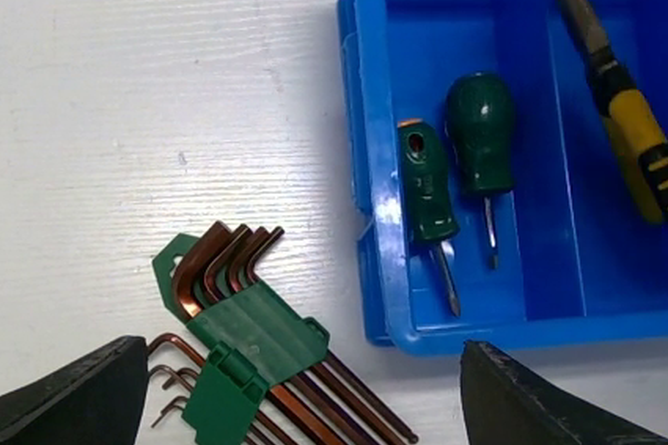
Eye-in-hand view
How far forward, along the gripper's axis, is the blue tray at (445, 2) from the tips of the jaws? [mm] Roughly is fine. About 246 mm.
fingertips to the slim screwdriver at (423, 156), forward component along the approach axis only? [mm] Roughly is fine. About 150 mm.
aim check on the blue tray at (445, 2), tolerance 50 mm
Return a boolean. False
Give the along-axis distance from the fingertip plane to the green holder at (260, 345). [mm] Roughly is fine. About 85 mm.
Do we move right or left to line up with the slim screwdriver at (423, 156)? Right.
